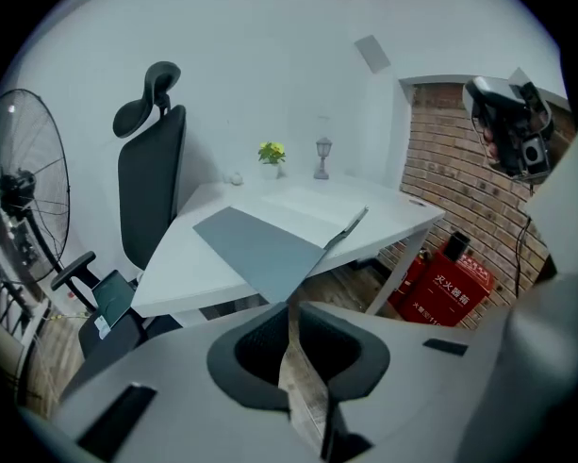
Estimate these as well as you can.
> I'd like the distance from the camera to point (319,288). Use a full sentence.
Point (319,288) appears at a camera distance of 98.1 cm.
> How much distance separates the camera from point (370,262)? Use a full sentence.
Seen from the camera, point (370,262) lies at a depth of 116.8 cm.
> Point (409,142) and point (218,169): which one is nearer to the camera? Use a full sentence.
Comparing point (409,142) and point (218,169), the smaller distance from the camera belongs to point (218,169).
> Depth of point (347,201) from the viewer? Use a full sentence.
The range from the camera to point (347,201) is 34.1 cm.
